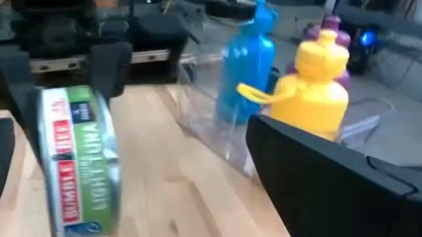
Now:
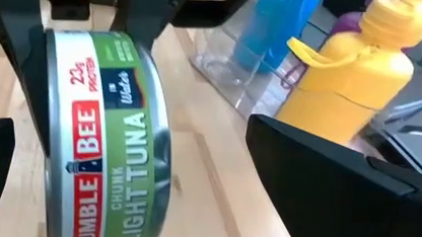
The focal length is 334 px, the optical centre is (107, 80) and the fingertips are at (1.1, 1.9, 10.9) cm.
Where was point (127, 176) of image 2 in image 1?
[90, 161]
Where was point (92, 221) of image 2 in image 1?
[72, 192]
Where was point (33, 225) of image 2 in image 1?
out of view
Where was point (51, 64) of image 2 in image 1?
[40, 109]
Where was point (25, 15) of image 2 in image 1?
[24, 84]
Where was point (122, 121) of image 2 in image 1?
[83, 129]
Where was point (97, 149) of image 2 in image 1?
[70, 146]
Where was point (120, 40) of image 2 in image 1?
[82, 88]
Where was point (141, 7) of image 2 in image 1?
[98, 70]
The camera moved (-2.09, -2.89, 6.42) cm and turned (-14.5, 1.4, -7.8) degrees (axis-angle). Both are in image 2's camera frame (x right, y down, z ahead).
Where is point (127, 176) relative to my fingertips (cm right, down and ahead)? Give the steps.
Same point in image 1: (90, 161)
Lens distortion: small
Without the rotation = (90, 161) rotated by (14.5, -1.4, 7.8) degrees = (77, 72)
Shift in y = 72 - 176 = -104 px
Pixels from centre = 72 - 80 = -8 px
Depth = (focal length * move down - pixels from centre * move ahead) / shift = (334 * (-2.89) - (-8) * 6.42) / (-104) = (-965.26 - (-51.36)) / (-104) = -913.9 / (-104) = 8.8 cm
Right of the camera = (x - centre x) * depth / focal length = (127 - 107) * 8.8 / 334 = 0.5 cm
Down from the camera = (y - centre y) * depth / focal length = (176 - 80) * 8.8 / 334 = 2.5 cm
From the fingertips = (right, down, depth) - fingertips = (0.5, 2.5, 8.8) - (1.1, 1.9, 10.9) = (-0.6, 0.6, -2.1) cm
Between the fingers? yes
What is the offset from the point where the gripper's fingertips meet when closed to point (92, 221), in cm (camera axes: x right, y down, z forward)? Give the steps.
Same point in image 1: (72, 192)
Lens distortion: small
Without the rotation = (72, 192) rotated by (14.5, -1.4, 7.8) degrees = (57, 98)
Shift in y = 98 - 221 = -123 px
Pixels from centre = 98 - 80 = 18 px
Depth = (focal length * move down - pixels from centre * move ahead) / shift = (334 * (-2.89) - 18 * 6.42) / (-123) = (-965.26 - 115.56) / (-123) = -1080.82 / (-123) = 8.8 cm
Right of the camera = (x - centre x) * depth / focal length = (92 - 107) * 8.8 / 334 = -0.4 cm
Down from the camera = (y - centre y) * depth / focal length = (221 - 80) * 8.8 / 334 = 3.7 cm
From the fingertips = (right, down, depth) - fingertips = (-0.4, 3.7, 8.8) - (1.1, 1.9, 10.9) = (-1.5, 1.8, -2.1) cm
Between the fingers? maybe
